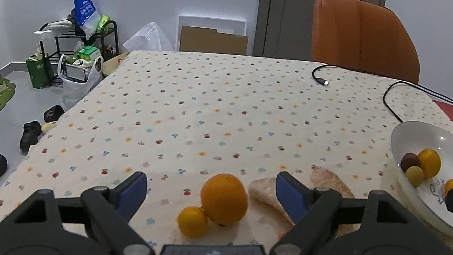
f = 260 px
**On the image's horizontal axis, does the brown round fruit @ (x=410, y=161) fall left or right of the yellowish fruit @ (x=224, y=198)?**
right

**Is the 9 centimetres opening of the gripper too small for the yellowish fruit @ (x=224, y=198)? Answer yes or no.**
no

